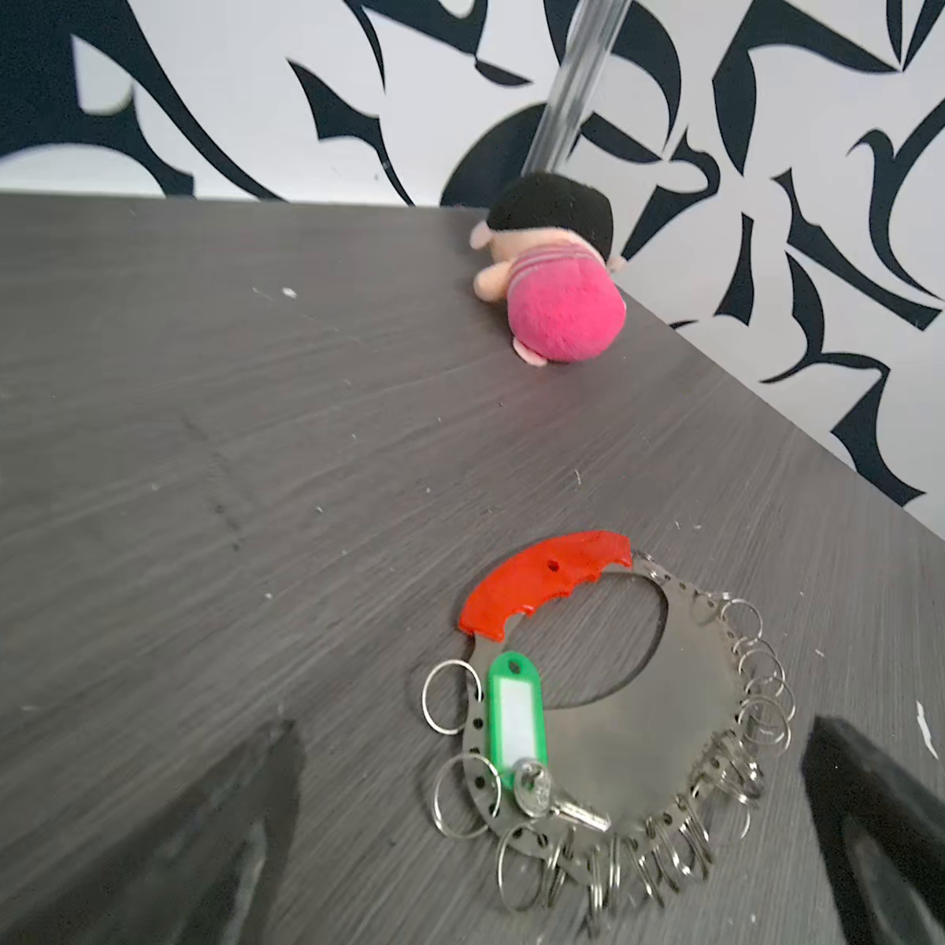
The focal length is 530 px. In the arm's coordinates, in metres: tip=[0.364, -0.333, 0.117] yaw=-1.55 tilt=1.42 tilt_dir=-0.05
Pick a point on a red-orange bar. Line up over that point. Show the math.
Red-orange bar: pixel (543, 584)
Where the gripper would land: (397, 934)
Offset right in the image: about 0.042 m
Offset up in the image: about 0.126 m
Image right, in the arm's axes = (cos(yaw), sin(yaw)) = (cos(-1.55), sin(-1.55)) = (0.021, -1.000)
Image up, in the arm's axes = (-sin(yaw), cos(yaw)) = (1.000, 0.021)
Move = offset right * image right + offset up * image up = 0.042 * (0.021, -1.000) + 0.126 * (1.000, 0.021) = (0.127, -0.039) m
Goal = tip + move = (0.364, -0.333) + (0.127, -0.039) = (0.491, -0.372) m
Distance to move = sqrt(0.127^2 + (-0.039)^2) = 0.133 m
Lined up before the move (within 0.02 m)? 0.133 >= 0.02, so no
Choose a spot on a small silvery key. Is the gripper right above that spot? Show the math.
Small silvery key: pixel (551, 797)
Where the gripper would land: (397, 934)
Offset right in the image: about 0.048 m
Offset up in the image: about 0.041 m
Image right, in the arm's axes = (cos(yaw), sin(yaw)) = (cos(-1.55), sin(-1.55)) = (0.021, -1.000)
Image up, in the arm's axes = (-sin(yaw), cos(yaw)) = (1.000, 0.021)
Move = offset right * image right + offset up * image up = 0.048 * (0.021, -1.000) + 0.041 * (1.000, 0.021) = (0.042, -0.047) m
Goal = tip + move = (0.364, -0.333) + (0.042, -0.047) = (0.406, -0.380) m
Distance to move = sqrt(0.042^2 + (-0.047)^2) = 0.063 m
Lined up (within 0.02 m)? 0.063 >= 0.02, so no
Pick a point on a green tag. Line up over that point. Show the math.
Green tag: pixel (512, 714)
Where the gripper would land: (397, 934)
Offset right in the image: about 0.028 m
Offset up in the image: about 0.062 m
Image right, in the arm's axes = (cos(yaw), sin(yaw)) = (cos(-1.55), sin(-1.55)) = (0.021, -1.000)
Image up, in the arm's axes = (-sin(yaw), cos(yaw)) = (1.000, 0.021)
Move = offset right * image right + offset up * image up = 0.028 * (0.021, -1.000) + 0.062 * (1.000, 0.021) = (0.063, -0.027) m
Goal = tip + move = (0.364, -0.333) + (0.063, -0.027) = (0.427, -0.360) m
Distance to move = sqrt(0.063^2 + (-0.027)^2) = 0.069 m
Lined up before the move (within 0.02 m)? 0.069 >= 0.02, so no
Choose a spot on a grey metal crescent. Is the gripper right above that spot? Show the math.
Grey metal crescent: pixel (642, 738)
Where the gripper would land: (397, 934)
Offset right in the image: about 0.090 m
Offset up in the image: about 0.069 m
Image right, in the arm's axes = (cos(yaw), sin(yaw)) = (cos(-1.55), sin(-1.55)) = (0.021, -1.000)
Image up, in the arm's axes = (-sin(yaw), cos(yaw)) = (1.000, 0.021)
Move = offset right * image right + offset up * image up = 0.090 * (0.021, -1.000) + 0.069 * (1.000, 0.021) = (0.071, -0.089) m
Goal = tip + move = (0.364, -0.333) + (0.071, -0.089) = (0.435, -0.422) m
Distance to move = sqrt(0.071^2 + (-0.089)^2) = 0.114 m
Lined up (within 0.02 m)? 0.114 >= 0.02, so no
